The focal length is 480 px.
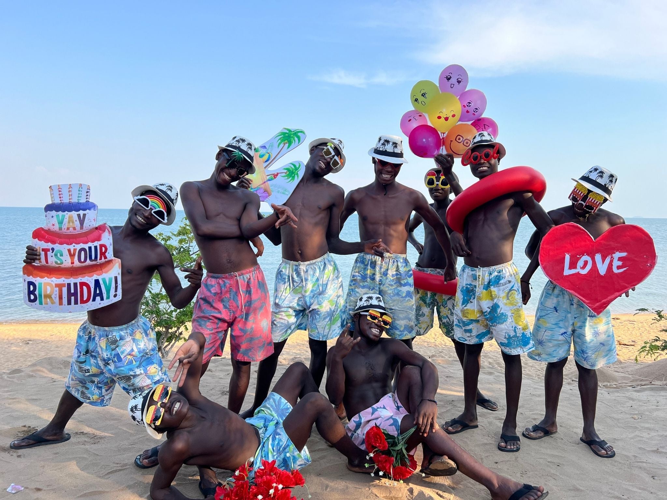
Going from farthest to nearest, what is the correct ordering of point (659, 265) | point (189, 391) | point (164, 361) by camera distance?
point (659, 265), point (164, 361), point (189, 391)

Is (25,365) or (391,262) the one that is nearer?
(391,262)

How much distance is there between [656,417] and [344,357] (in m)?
3.41

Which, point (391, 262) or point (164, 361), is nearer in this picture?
point (391, 262)

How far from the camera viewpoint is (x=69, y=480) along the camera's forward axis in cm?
339

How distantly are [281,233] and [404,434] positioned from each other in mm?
2134

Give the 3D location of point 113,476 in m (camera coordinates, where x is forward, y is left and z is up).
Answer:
(3.47, 1.60, -1.64)

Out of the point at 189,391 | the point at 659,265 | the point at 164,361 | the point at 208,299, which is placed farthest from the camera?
the point at 659,265

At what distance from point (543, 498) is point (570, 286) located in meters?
1.73

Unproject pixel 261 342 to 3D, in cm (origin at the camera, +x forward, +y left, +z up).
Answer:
(406, 61, -78)

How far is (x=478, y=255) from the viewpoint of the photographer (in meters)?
4.26

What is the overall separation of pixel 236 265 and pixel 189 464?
62.4 inches

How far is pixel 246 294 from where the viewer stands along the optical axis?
13.2ft

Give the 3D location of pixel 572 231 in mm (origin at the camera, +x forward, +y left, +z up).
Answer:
(4121, -2055, 155)

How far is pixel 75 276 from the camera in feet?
11.5

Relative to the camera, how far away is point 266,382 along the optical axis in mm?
4461

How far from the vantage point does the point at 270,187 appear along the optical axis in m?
4.62

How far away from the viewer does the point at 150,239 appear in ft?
12.7

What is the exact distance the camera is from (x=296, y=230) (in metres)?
4.46

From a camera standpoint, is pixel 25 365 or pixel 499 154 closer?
pixel 499 154

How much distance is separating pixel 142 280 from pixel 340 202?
1910 mm

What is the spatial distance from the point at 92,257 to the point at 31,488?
1.62 metres

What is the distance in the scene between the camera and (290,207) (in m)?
4.53
